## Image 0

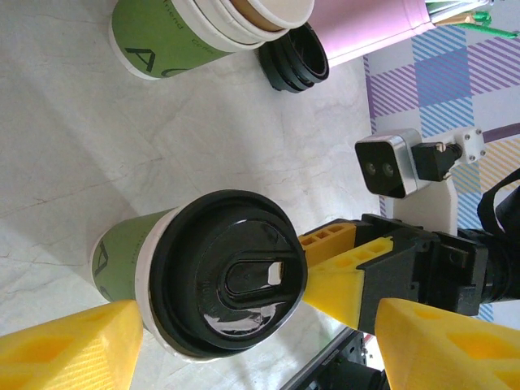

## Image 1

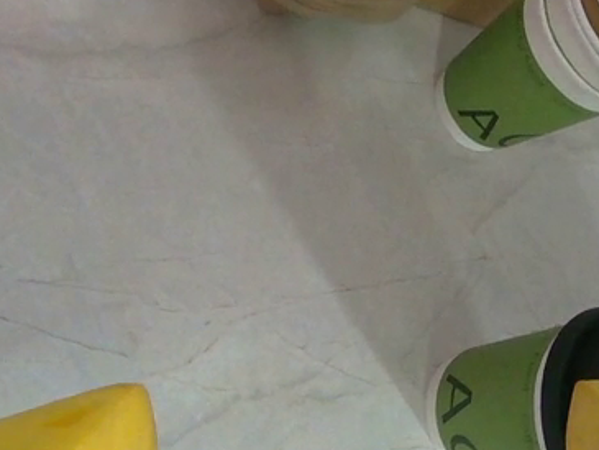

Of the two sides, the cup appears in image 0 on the left.
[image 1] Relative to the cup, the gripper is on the left.
